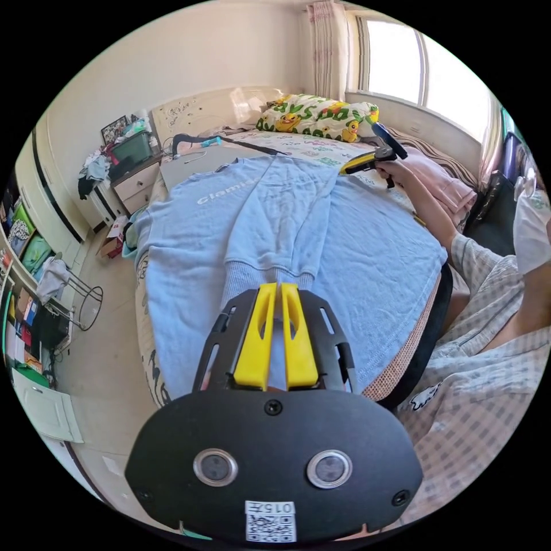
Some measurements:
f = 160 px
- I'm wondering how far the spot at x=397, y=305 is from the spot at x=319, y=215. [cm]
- 25.2 cm
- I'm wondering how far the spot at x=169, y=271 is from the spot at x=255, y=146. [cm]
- 110.6 cm
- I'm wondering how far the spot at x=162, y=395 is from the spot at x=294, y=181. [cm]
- 62.3 cm
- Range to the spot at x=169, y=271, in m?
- 0.274 m
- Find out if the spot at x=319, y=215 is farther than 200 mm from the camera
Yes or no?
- Yes
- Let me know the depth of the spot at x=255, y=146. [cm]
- 88.3 cm
